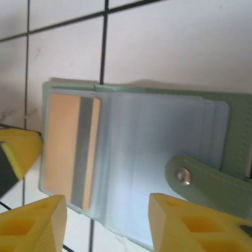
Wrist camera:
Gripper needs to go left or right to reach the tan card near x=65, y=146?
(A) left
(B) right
(A) left
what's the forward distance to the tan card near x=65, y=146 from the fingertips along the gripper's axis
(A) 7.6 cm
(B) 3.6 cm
(A) 7.6 cm
